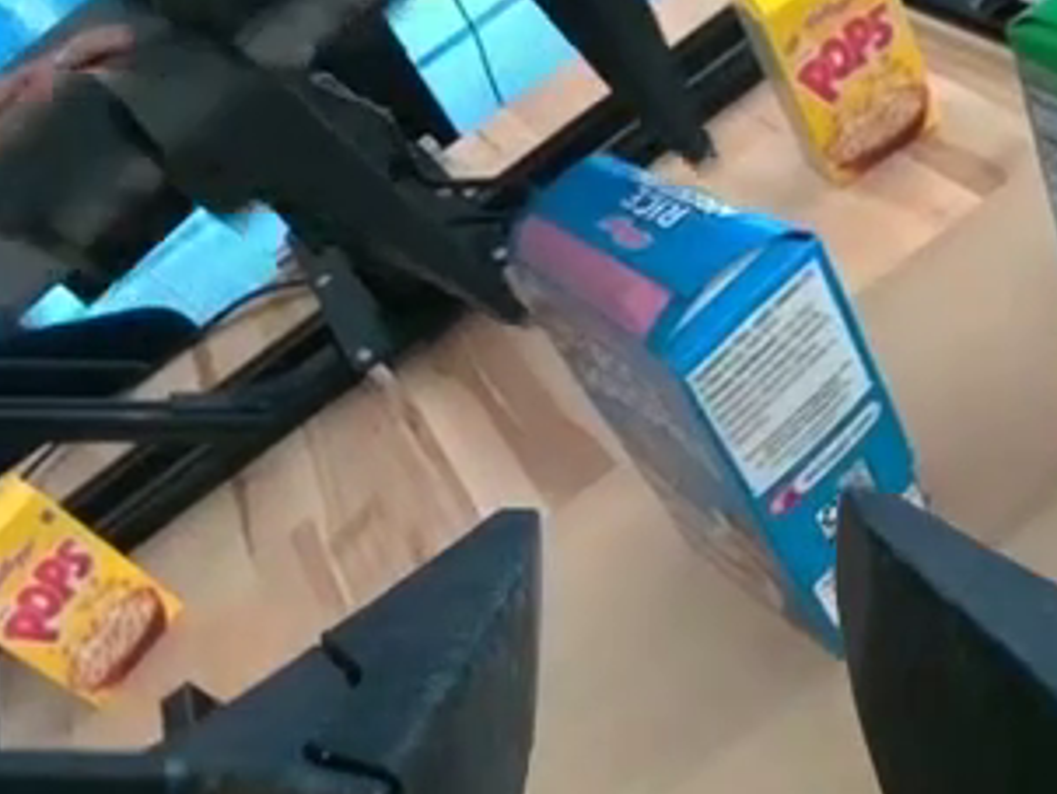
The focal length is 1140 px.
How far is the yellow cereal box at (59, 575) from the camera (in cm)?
57.4
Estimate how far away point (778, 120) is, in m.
0.73
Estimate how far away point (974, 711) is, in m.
0.07
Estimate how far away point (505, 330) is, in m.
0.71
